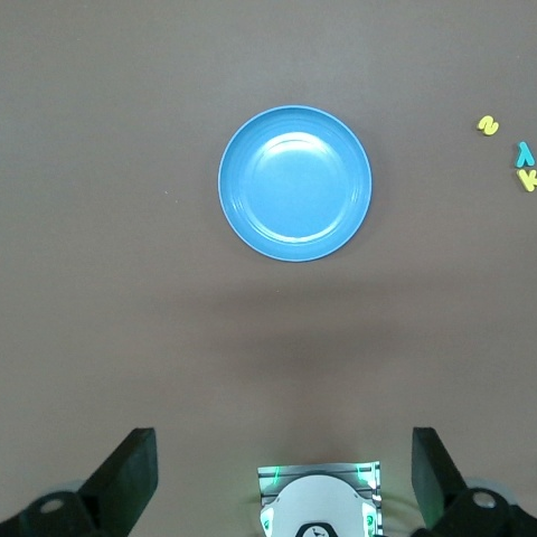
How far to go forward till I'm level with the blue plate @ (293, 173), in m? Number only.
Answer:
0.420
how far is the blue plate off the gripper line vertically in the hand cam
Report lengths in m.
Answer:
0.156 up
